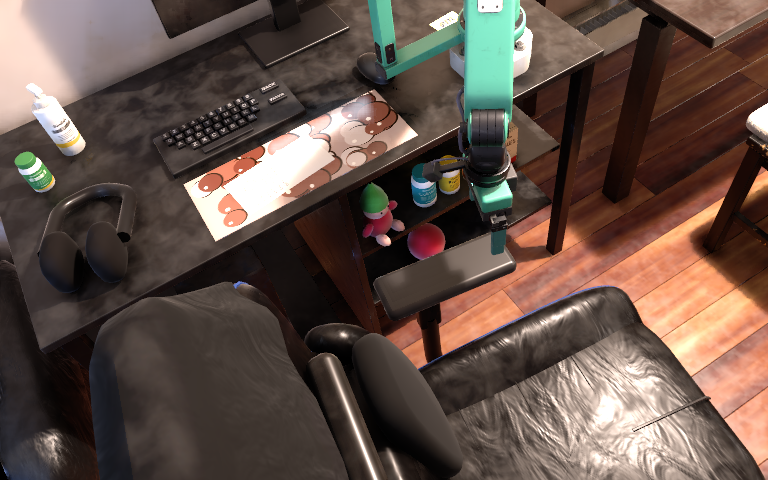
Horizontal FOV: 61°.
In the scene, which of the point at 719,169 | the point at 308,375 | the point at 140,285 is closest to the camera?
the point at 308,375

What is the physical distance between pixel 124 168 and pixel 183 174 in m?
0.137

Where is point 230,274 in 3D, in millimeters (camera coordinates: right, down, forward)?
(-332, 75, 1420)

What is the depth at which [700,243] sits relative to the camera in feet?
6.359

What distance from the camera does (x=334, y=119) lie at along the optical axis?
1.351 meters

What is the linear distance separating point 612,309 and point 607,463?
30.3 cm

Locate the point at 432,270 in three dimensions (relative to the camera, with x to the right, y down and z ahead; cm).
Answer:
(8.7, 5.5, 117.6)

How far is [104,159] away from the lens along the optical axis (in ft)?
4.475

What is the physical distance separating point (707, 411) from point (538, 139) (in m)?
0.751

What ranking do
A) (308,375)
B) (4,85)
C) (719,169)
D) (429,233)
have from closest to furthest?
(308,375) < (4,85) < (429,233) < (719,169)

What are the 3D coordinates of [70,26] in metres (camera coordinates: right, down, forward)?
(-0.660, -0.449, 1.384)

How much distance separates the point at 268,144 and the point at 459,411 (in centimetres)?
64.3

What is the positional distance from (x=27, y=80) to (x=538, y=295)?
1400mm

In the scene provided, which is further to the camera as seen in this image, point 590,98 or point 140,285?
point 590,98

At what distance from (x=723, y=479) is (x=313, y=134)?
96.9cm

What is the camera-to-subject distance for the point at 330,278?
2.018 metres

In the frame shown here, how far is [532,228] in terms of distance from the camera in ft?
6.695

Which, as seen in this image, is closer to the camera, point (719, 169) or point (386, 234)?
point (386, 234)

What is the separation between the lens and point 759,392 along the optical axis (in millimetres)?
1664

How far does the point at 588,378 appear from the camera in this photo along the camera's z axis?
122.8 cm

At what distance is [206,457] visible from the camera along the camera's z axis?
0.515 meters

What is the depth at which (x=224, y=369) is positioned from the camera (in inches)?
24.30

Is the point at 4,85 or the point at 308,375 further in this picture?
the point at 4,85
